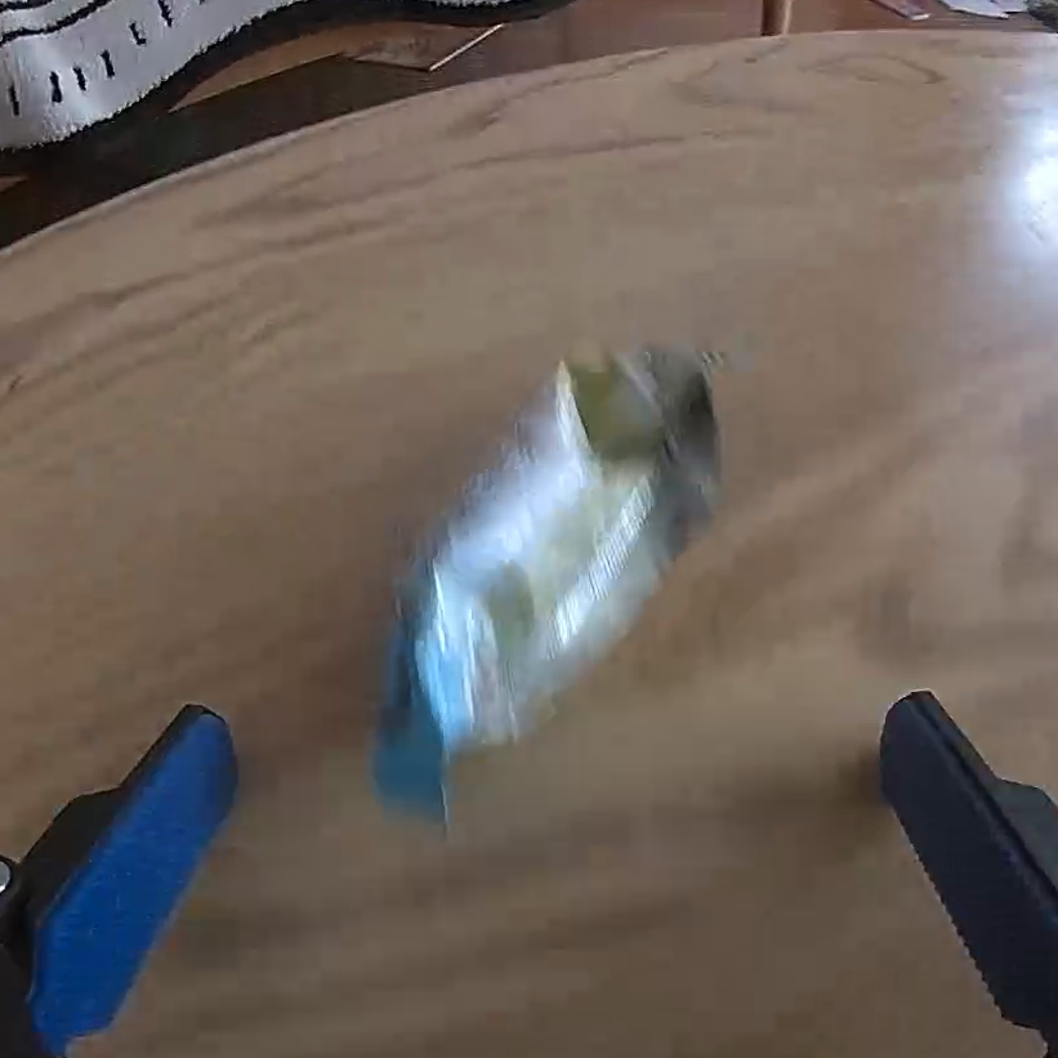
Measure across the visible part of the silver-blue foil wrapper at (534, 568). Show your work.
True span ≈ 3.4 cm
Edges: (454, 510), (621, 633)
Span in the image = √((621 − 454)² + (633 − 510)²) = 207 px
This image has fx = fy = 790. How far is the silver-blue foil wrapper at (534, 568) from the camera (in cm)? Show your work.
Depth = focal length × true span ÷ span in the image = 790 × 3.4 ÷ 207 = 13.0 cm
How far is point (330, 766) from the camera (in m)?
0.117
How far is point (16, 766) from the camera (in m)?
0.113
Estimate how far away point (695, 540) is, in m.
0.140
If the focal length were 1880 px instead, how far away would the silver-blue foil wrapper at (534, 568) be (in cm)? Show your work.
Depth = focal length × true span ÷ span in the image = 1880 × 3.4 ÷ 207 = 30.9 cm
